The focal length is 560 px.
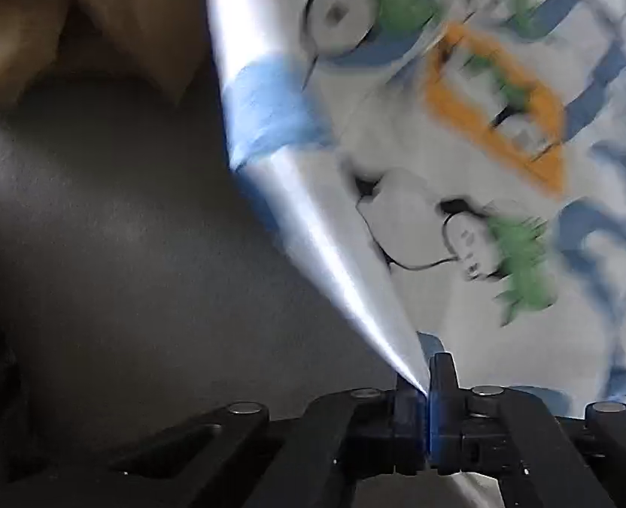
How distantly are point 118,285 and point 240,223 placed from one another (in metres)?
0.046

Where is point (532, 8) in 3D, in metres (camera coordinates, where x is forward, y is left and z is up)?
(0.346, -0.148, 0.175)

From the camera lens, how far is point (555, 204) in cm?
25.7

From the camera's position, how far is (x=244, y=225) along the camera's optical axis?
183 mm

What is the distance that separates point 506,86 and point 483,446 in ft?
0.809

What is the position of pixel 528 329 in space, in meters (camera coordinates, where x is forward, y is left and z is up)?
(0.211, -0.085, -0.031)

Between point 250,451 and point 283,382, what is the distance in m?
0.083

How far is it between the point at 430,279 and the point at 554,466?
128 millimetres

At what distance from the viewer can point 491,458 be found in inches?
3.66

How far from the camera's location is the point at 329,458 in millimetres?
79

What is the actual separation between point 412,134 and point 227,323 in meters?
0.114

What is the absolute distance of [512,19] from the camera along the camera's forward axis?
1.074 ft

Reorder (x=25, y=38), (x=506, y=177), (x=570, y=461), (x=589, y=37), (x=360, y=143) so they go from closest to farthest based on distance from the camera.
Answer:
1. (x=570, y=461)
2. (x=25, y=38)
3. (x=360, y=143)
4. (x=506, y=177)
5. (x=589, y=37)

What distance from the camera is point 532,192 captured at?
0.831 ft

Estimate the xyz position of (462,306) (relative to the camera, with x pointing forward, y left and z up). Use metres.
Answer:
(0.199, -0.054, -0.020)

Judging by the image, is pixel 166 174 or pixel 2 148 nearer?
pixel 2 148

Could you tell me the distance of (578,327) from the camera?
8.77 inches

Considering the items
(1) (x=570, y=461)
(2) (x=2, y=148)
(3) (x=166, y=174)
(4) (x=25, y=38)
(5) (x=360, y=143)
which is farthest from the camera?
(5) (x=360, y=143)

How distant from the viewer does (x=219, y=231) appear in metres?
0.178

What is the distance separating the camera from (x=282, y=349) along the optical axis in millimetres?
173

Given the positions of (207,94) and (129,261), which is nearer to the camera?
(129,261)

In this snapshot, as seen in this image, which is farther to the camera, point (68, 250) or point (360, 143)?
point (360, 143)
